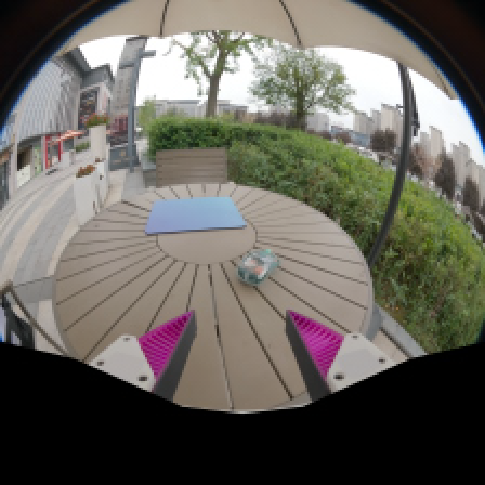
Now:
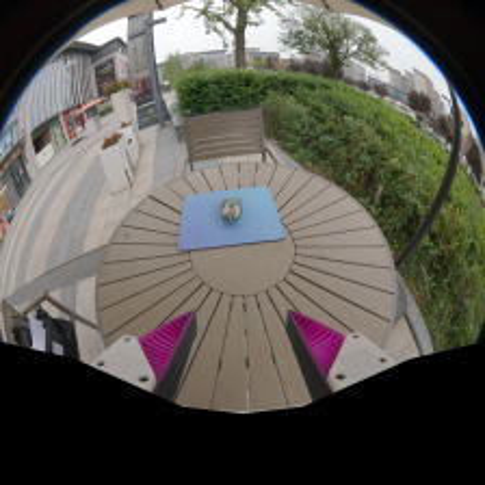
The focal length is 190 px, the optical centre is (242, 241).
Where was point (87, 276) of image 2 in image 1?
[48, 297]
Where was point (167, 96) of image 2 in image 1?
[138, 143]
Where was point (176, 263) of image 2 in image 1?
[142, 242]
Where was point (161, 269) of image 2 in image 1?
[126, 247]
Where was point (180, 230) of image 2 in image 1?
[149, 221]
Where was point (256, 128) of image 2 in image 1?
[220, 165]
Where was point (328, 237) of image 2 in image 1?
[287, 226]
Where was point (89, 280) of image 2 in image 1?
[49, 302]
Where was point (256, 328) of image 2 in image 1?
[224, 290]
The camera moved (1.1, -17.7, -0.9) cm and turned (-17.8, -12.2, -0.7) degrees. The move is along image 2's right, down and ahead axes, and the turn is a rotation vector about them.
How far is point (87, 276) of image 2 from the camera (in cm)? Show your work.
In image 1: (48, 297)
Lens distortion: too large to triangulate
Depth ~ 122.9 cm
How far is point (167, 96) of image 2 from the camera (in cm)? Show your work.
In image 1: (138, 143)
Lens distortion: too large to triangulate
Depth ~ 345.4 cm
